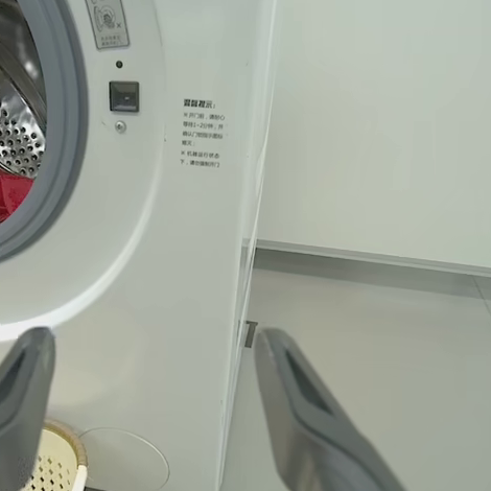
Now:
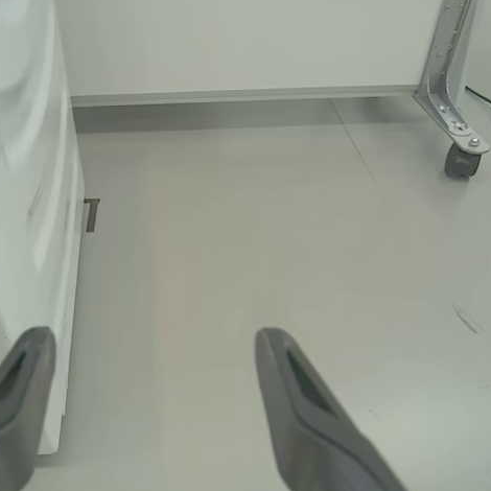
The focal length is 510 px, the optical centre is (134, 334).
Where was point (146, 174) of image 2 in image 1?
[300, 310]
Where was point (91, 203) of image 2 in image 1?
[250, 324]
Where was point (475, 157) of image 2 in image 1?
out of view
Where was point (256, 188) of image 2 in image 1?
[398, 339]
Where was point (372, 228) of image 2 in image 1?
out of view
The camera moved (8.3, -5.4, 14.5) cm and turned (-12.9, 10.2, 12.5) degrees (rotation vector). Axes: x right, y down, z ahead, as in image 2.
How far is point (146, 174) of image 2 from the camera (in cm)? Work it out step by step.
Same point in image 1: (300, 310)
Lens distortion: small
Corrected for the turn = (300, 310) rotated by (12.9, -10.2, -12.5) degrees = (188, 169)
Disparity in x = 188 - 146 = 42 px
Pixels from centre = 188 - 134 = 54 px
Depth = (focal length * move right - pixels from centre * move ahead) / disparity = (510 * 8.3 - 54 * 14.5) / 42 = (4233 - 783) / 42 = 3450 / 42 = 82.1 cm
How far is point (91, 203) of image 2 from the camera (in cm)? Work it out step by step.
Same point in image 1: (250, 324)
Lens distortion: small
Corrected for the turn = (250, 324) rotated by (12.9, -10.2, -12.5) degrees = (142, 193)
Disparity in x = 142 - 91 = 51 px
Pixels from centre = 142 - 134 = 8 px
Depth = (focal length * move right - pixels from centre * move ahead) / disparity = (510 * 8.3 - 8 * 14.5) / 51 = (4233 - 116) / 51 = 4117 / 51 = 80.7 cm
